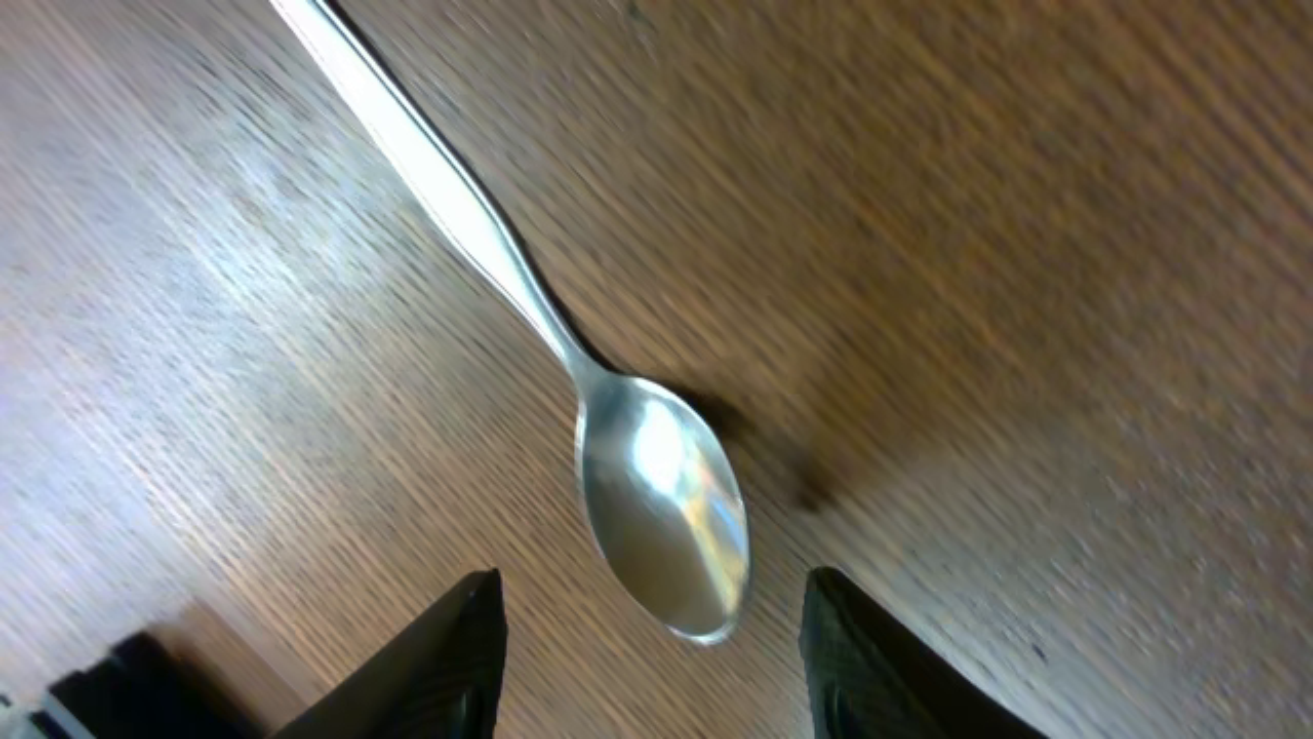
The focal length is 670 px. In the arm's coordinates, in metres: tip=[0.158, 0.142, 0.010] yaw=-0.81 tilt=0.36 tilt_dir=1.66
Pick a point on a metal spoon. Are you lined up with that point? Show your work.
Metal spoon: at (657, 493)
Spot straight below the gripper: (676, 562)
Error right in the picture ≈ -0.004 m
Error up in the picture ≈ 0.011 m
Picture right, in the arm's axes = (cos(yaw), sin(yaw)) = (cos(-0.81), sin(-0.81)) = (0.689, -0.724)
Picture up, in the arm's axes = (-sin(yaw), cos(yaw)) = (0.724, 0.689)
Move = error right × picture right + error up × picture up = -0.004 × (0.689, -0.724) + 0.011 × (0.724, 0.689) = (0.005, 0.010) m
Goal = tip + move = (0.158, 0.142) + (0.005, 0.010) = (0.163, 0.152) m
Distance to move = √(0.005² + 0.010²) = 0.011 m
Lined up (within 0.02 m)? 0.011 < 0.02, so yes
